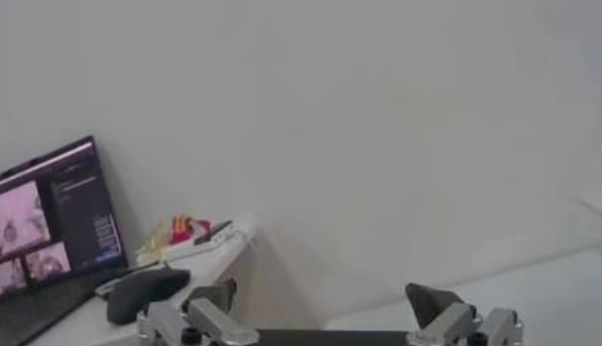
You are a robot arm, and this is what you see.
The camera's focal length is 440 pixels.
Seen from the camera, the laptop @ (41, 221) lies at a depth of 0.816 m.
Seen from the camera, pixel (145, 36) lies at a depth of 0.743 m.
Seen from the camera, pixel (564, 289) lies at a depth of 0.578 m.
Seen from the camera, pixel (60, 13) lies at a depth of 0.768 m.
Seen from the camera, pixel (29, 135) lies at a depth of 0.823 m.
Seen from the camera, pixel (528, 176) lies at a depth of 0.657 m.
